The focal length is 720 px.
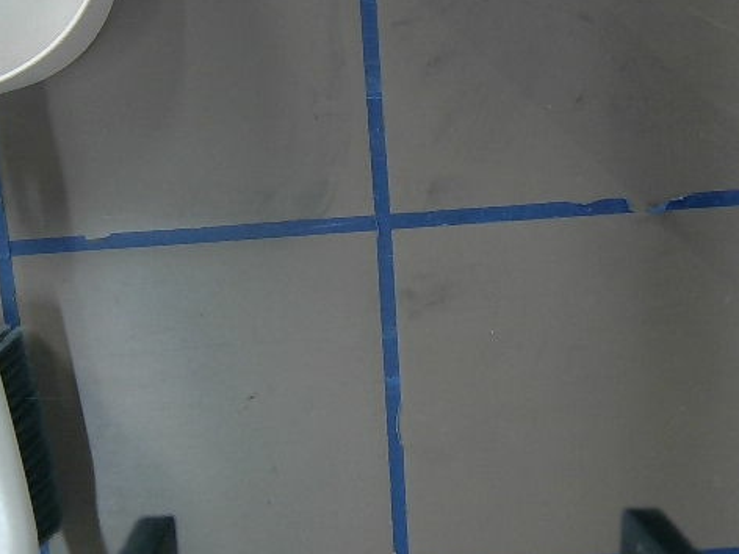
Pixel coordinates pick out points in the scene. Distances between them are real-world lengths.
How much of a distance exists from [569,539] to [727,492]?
108 millimetres

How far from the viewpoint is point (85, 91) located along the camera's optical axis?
1.442 ft

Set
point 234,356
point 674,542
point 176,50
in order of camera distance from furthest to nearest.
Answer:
1. point 234,356
2. point 176,50
3. point 674,542

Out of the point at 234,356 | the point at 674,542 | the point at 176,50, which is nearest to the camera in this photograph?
the point at 674,542

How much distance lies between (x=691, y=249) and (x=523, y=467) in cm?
17.6

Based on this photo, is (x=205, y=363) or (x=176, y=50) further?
(x=205, y=363)

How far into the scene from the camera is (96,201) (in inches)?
17.76

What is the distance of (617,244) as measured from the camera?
1.504 ft

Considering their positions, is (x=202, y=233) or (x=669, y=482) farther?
(x=669, y=482)

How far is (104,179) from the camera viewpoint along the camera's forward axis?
449mm

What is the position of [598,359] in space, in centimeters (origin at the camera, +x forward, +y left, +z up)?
(47.1, -14.7, -5.3)

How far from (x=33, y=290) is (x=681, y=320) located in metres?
0.416

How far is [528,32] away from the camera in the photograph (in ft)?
1.430

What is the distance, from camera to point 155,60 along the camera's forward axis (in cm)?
43.7

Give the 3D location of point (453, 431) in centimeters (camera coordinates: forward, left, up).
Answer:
(47.8, -5.5, -10.1)

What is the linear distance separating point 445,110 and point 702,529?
0.325 metres

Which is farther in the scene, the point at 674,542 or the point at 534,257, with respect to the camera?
the point at 534,257

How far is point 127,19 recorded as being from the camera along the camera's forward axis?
0.432 m

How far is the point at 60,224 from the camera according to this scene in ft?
1.488

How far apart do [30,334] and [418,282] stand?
0.254 metres

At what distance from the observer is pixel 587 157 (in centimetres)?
44.9

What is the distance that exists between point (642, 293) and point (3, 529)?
417 millimetres

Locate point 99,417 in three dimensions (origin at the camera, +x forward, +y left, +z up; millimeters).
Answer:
(475, 178, -93)
